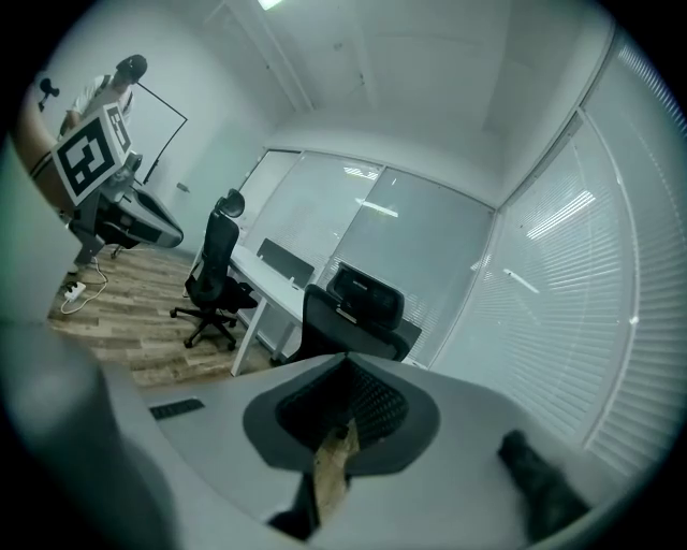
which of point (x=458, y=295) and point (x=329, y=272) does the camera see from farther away point (x=329, y=272)
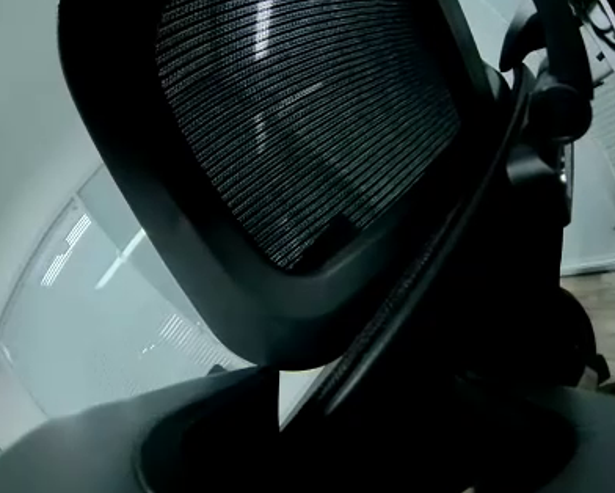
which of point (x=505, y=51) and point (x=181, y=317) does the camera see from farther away point (x=181, y=317)
